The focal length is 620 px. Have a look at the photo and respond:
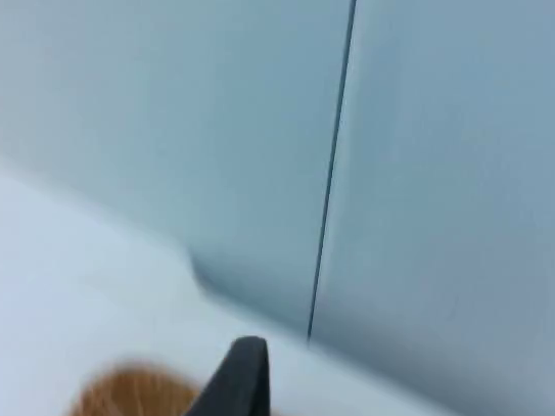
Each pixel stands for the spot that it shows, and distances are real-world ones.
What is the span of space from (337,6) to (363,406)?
1.031ft

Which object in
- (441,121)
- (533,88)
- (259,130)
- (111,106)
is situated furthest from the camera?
(111,106)

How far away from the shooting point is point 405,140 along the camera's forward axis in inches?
15.06

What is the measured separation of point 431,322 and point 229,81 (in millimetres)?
244

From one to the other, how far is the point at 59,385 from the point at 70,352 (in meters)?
0.029

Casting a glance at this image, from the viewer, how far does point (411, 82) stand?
0.351 metres

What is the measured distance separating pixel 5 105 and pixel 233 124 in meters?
0.237

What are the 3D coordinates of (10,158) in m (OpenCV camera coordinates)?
(-0.254, -0.047, 0.607)

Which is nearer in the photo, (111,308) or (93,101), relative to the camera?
(93,101)

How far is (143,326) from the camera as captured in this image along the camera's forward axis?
1.741 feet

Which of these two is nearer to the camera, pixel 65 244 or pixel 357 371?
pixel 357 371

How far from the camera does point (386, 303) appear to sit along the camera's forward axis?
49.6 cm

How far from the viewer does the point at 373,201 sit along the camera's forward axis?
43.1cm

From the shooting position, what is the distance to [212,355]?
516 millimetres

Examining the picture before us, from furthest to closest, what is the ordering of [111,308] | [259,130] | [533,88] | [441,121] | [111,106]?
[111,308], [111,106], [259,130], [441,121], [533,88]

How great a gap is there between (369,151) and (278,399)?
0.219 meters

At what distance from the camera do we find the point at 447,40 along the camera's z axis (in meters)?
0.325

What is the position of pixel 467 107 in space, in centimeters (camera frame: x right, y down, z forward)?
(10.6, -5.6, 34.7)

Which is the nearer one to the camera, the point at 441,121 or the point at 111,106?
the point at 441,121

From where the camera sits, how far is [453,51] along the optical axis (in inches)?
12.91

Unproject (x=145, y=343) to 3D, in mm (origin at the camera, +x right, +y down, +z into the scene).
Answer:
(-109, 112, 519)

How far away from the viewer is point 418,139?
0.377 m

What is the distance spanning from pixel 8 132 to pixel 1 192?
0.261 ft
